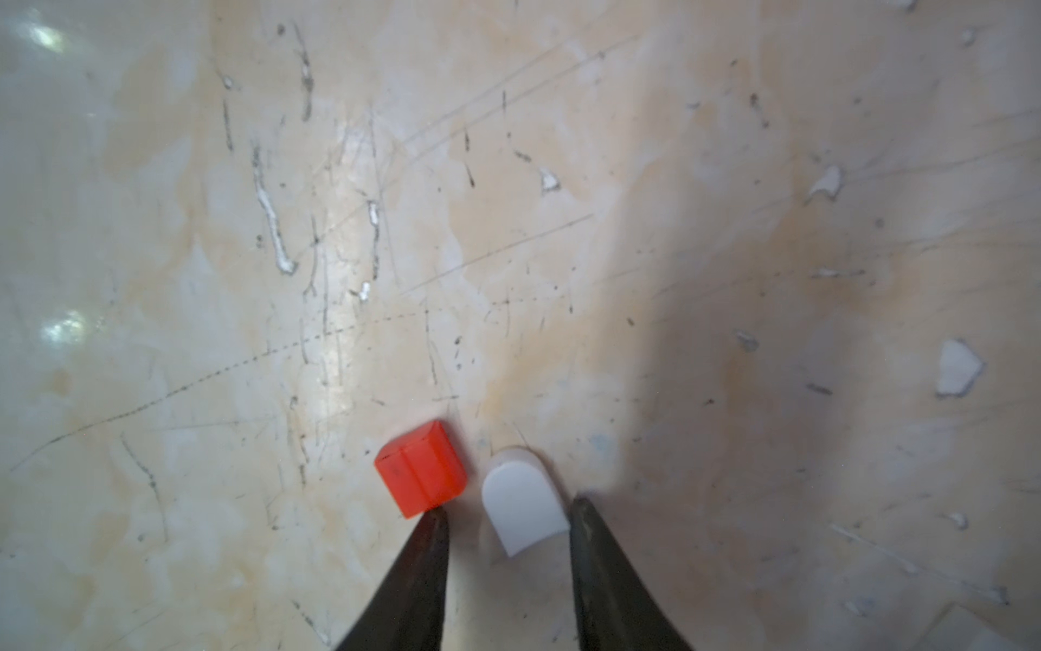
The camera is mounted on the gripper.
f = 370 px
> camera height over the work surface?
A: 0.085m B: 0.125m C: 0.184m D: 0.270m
A
